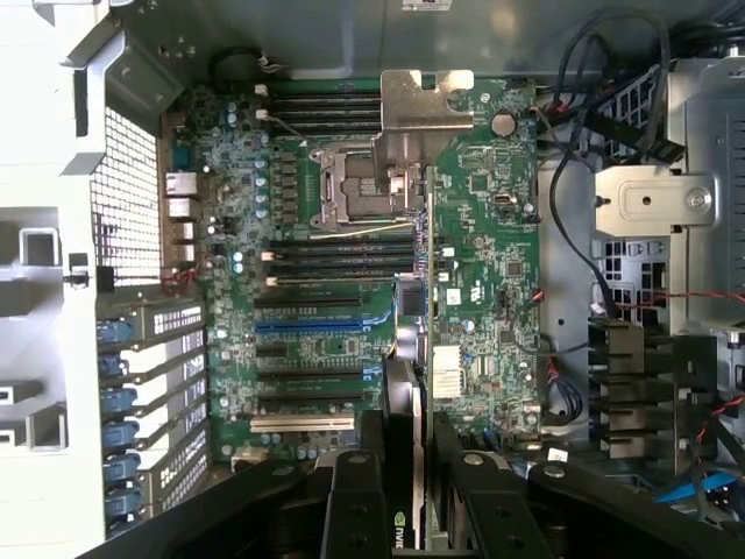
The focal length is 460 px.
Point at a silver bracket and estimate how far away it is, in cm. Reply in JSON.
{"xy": [420, 122], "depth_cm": 13.7}
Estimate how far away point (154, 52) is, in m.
0.282
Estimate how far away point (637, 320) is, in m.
0.359
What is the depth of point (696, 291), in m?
0.315
